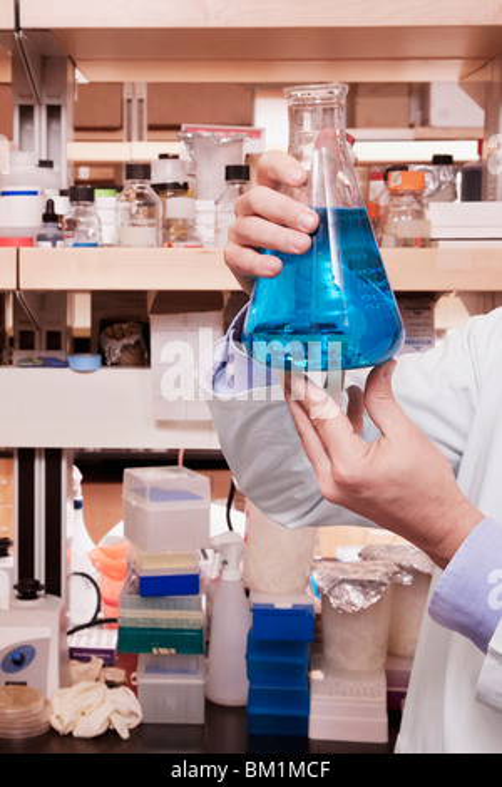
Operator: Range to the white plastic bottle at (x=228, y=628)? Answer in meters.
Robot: The camera is 1.930m from the white plastic bottle at (x=228, y=628).
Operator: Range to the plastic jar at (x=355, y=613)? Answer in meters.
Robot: The camera is 1.860m from the plastic jar at (x=355, y=613).
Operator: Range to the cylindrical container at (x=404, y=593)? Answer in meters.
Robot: The camera is 1.935m from the cylindrical container at (x=404, y=593).
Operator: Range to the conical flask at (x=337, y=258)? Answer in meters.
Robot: The camera is 1.165m from the conical flask at (x=337, y=258).
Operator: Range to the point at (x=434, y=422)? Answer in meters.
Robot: The camera is 1.476m from the point at (x=434, y=422).
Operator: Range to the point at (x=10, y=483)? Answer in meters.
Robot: The camera is 2.077m from the point at (x=10, y=483).
